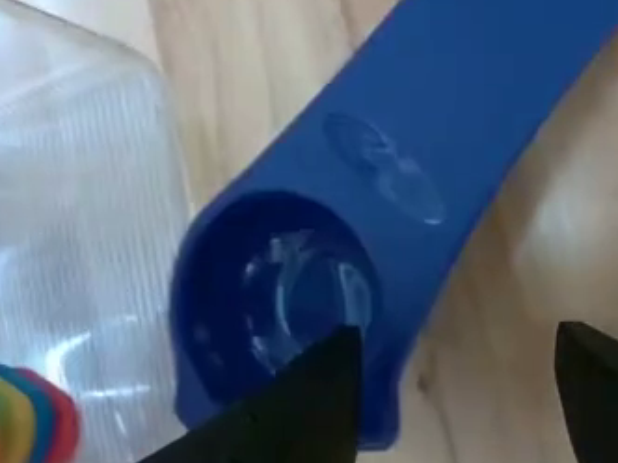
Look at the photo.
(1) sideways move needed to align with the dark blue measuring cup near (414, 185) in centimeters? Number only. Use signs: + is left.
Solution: 0.8
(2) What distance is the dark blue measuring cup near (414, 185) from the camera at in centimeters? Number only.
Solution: 10.4
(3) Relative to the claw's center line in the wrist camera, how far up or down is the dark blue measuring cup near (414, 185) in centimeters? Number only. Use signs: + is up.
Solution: 3.0
